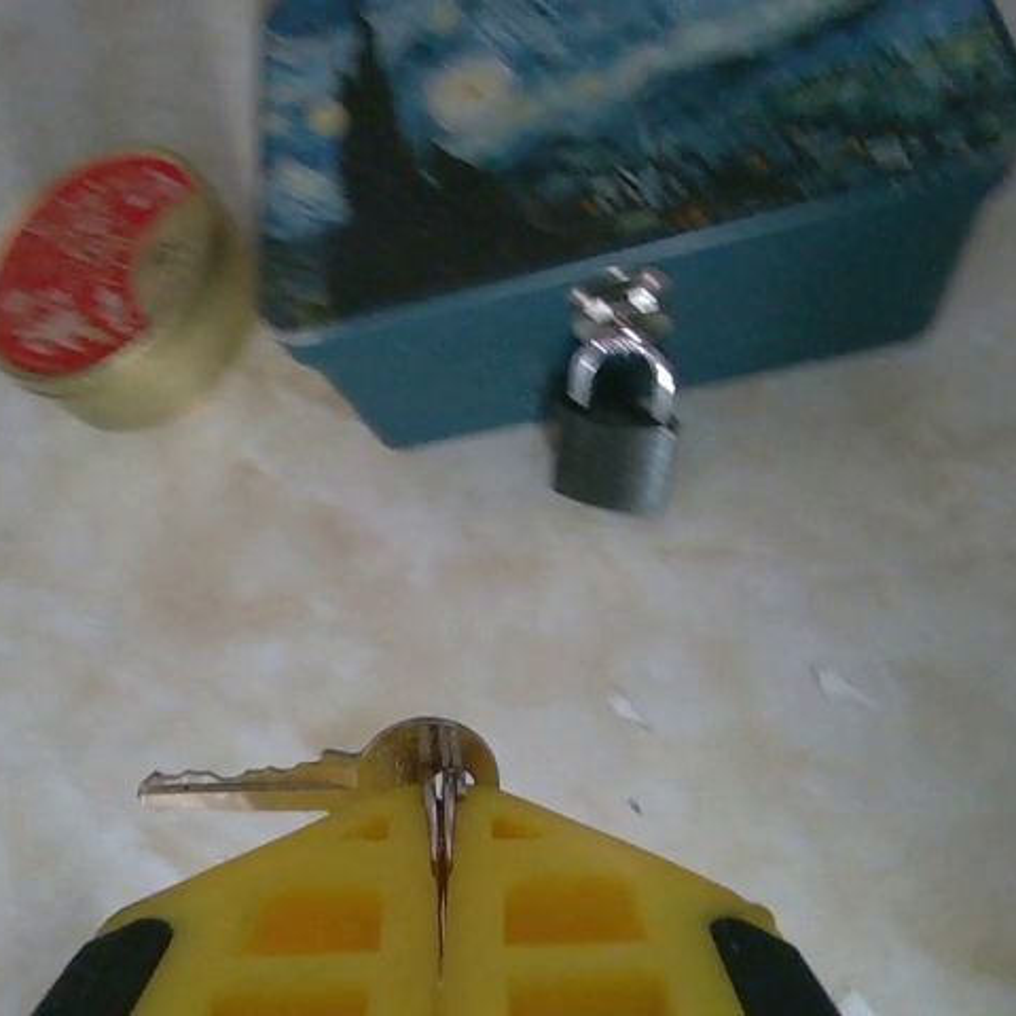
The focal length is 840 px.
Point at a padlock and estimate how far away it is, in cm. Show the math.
Pixel: (619, 428)
Endpoints: (565, 389), (675, 395)
Apparent span = √((675 - 565)² + (395 - 389)²) = 110 px
Real span ≈ 2.9 cm
Distance = focal length · real span / apparent span = 840 · 2.9 / 110 = 22.1 cm
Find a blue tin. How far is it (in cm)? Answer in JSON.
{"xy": [801, 157], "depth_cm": 17.4}
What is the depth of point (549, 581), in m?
0.239
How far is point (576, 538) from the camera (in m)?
0.241
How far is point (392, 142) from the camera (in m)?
0.212
